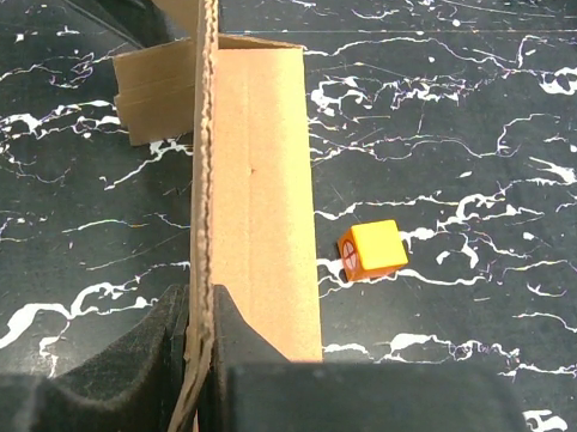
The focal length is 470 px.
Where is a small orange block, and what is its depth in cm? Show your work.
Location: (371, 249)
Edges: (342, 258), (401, 241)
Size in the image = √((401 - 342)² + (258 - 241)²) = 61 px
Physical size ≈ 3.6 cm
Distance = focal length · physical size / size in the image = 470 · 3.6 / 61 = 27.7 cm
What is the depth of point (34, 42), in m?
0.343
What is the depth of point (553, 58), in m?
0.383
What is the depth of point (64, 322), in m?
0.278
